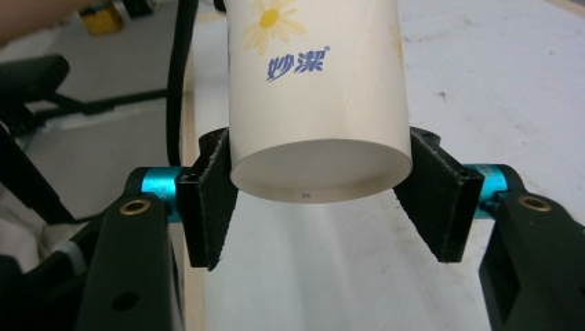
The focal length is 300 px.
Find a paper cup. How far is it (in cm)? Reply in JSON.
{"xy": [319, 134], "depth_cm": 7.2}
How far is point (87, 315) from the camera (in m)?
0.046
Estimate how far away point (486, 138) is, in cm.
26.7
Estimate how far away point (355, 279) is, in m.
0.198
